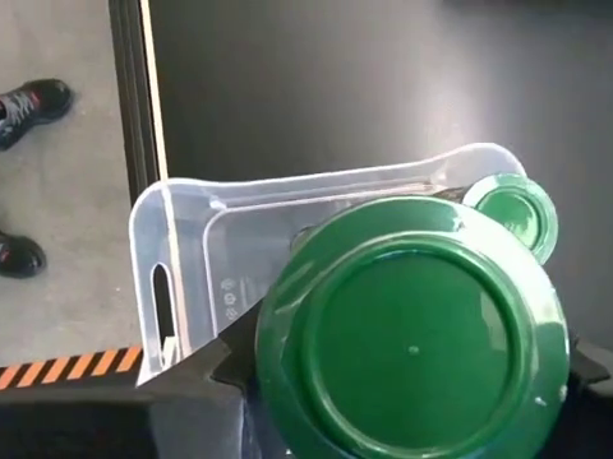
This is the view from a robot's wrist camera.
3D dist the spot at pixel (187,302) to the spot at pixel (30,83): 114.4 cm
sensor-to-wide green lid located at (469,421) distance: 5.9 cm
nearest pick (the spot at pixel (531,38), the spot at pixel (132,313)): the spot at pixel (531,38)
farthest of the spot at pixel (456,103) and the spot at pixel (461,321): the spot at pixel (456,103)
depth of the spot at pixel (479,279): 6.1 cm
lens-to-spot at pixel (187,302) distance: 29.4 cm
